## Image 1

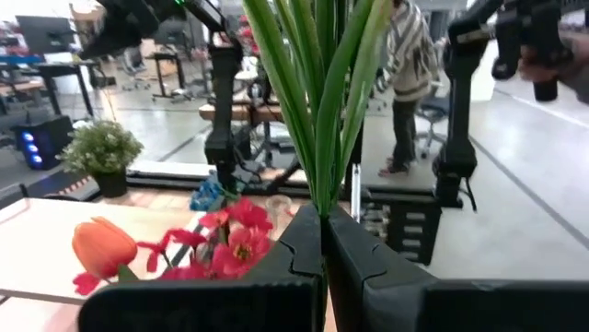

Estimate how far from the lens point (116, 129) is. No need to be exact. Depth: 795 millimetres.
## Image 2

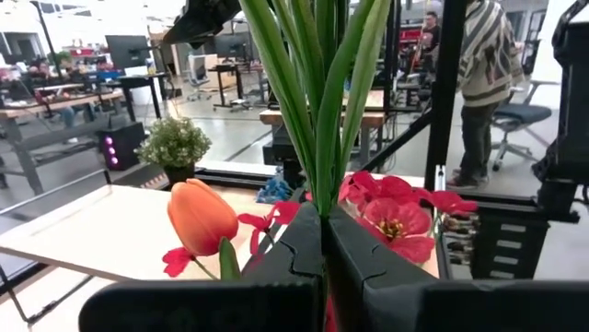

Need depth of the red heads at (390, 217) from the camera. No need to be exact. The depth is 138 millimetres.
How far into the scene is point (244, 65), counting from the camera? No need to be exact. The depth is 5274 millimetres.
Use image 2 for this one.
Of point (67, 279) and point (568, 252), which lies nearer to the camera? Point (67, 279), by the look of it.
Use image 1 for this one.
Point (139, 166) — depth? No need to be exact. I'd estimate 1008 millimetres.
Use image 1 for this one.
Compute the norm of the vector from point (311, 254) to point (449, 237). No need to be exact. roughly 2152 millimetres
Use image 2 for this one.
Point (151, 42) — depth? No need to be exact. Maybe 4069 millimetres.
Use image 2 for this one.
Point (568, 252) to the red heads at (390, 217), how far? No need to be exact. Straight line: 2242 millimetres.
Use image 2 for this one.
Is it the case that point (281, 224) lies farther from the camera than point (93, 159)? No
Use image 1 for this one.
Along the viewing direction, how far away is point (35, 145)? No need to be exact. I'd say 2991 millimetres.
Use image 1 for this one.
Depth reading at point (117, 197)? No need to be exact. I'd say 862 millimetres.
